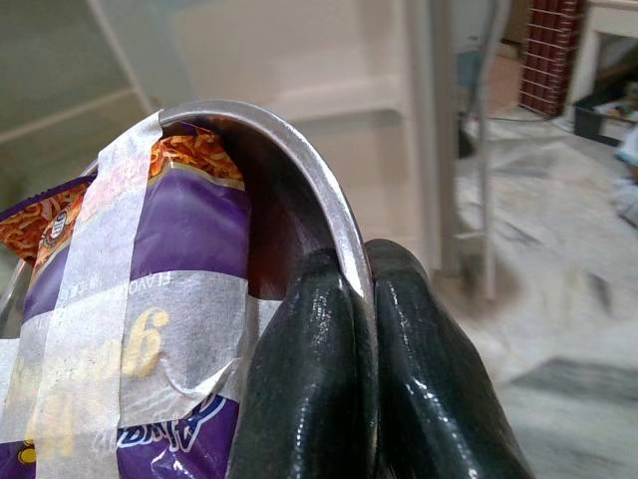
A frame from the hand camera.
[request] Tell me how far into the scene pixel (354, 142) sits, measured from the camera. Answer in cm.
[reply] 56.0 cm
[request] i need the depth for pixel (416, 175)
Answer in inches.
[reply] 22.9 in
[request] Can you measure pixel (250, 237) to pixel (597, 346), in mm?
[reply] 982 mm
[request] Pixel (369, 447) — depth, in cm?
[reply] 6.3 cm
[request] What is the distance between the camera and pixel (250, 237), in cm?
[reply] 13.6 cm
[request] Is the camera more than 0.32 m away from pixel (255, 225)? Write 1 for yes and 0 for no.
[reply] 0
